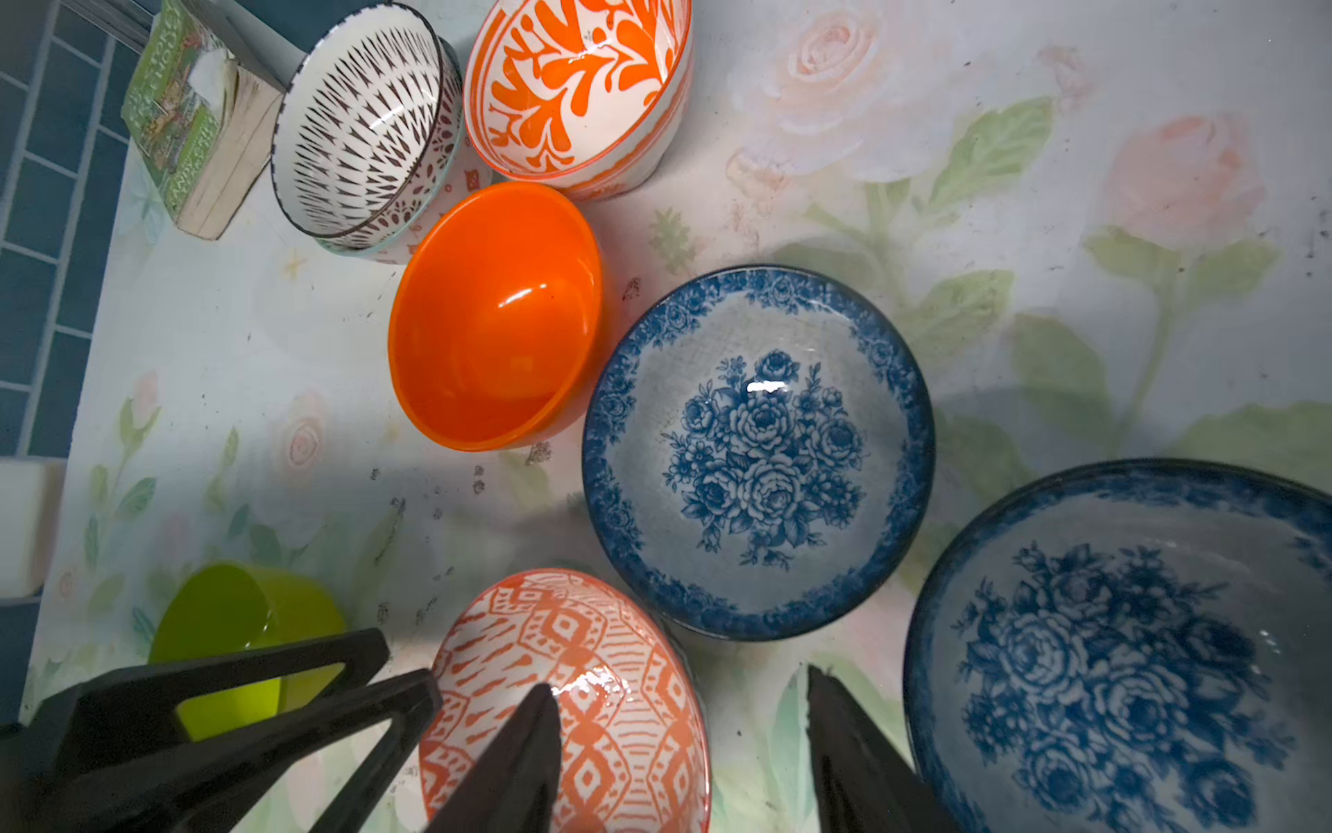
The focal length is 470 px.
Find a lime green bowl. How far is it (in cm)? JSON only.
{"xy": [243, 605], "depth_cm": 26.6}
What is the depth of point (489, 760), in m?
0.077
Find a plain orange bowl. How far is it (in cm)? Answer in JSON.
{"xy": [497, 327], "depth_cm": 24.1}
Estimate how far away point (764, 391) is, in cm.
19.7
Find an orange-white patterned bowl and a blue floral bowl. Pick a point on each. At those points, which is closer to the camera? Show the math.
Orange-white patterned bowl: pixel (580, 71), depth ≈ 24.7 cm
Blue floral bowl: pixel (760, 429), depth ≈ 19.7 cm
Comparison: 19.7 < 24.7
Answer: blue floral bowl
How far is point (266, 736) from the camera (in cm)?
11.4
